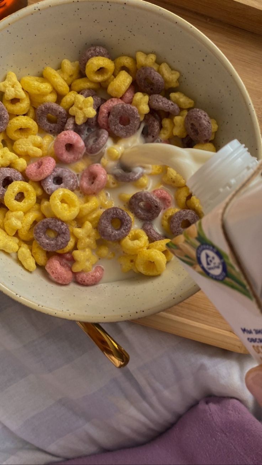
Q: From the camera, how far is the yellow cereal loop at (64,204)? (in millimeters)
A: approximately 336 mm
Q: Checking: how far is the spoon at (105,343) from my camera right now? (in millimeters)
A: approximately 339 mm
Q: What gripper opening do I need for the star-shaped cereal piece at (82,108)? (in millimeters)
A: approximately 14 mm
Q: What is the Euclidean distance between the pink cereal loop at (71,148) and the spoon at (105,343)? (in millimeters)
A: approximately 101 mm
